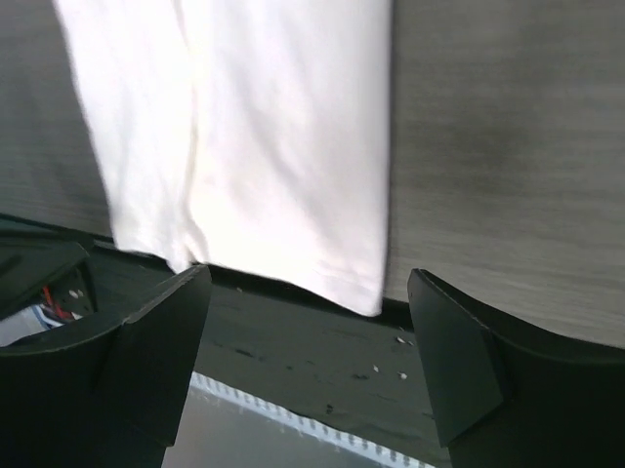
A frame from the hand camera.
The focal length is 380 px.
Input: How far from the tips of my gripper is the white cloth at (266, 175)? Use a full sentence.
Output: The white cloth at (266, 175) is located 9.7 cm from the end effector's fingertips.
